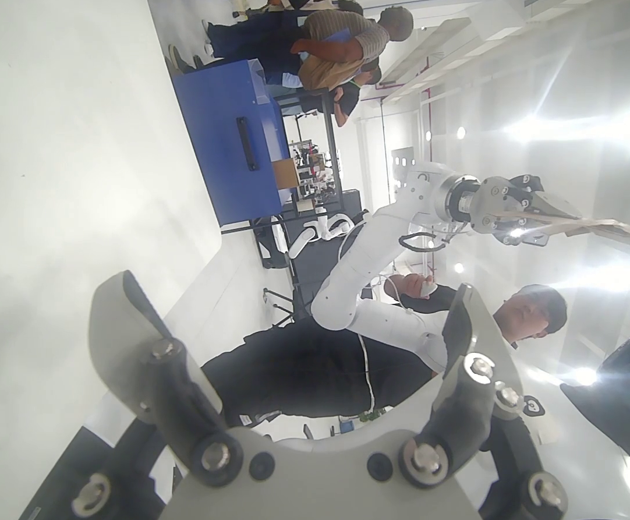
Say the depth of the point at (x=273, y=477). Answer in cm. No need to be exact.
5 cm

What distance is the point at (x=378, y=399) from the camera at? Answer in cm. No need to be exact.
96 cm

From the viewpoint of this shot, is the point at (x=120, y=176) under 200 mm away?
no

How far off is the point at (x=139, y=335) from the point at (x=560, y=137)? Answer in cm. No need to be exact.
574 cm

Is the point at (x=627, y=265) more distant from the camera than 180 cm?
yes

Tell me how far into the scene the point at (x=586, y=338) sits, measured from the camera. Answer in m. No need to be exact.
4.05 m

